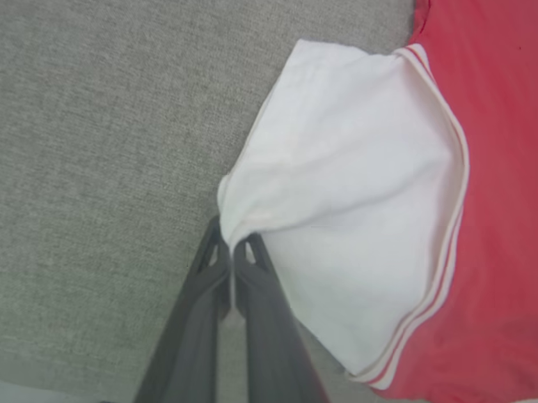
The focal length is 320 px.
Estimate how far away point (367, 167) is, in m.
0.141
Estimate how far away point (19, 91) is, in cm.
11.8
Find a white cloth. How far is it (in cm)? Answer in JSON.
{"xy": [341, 182], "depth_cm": 13.6}
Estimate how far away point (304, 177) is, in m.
0.133
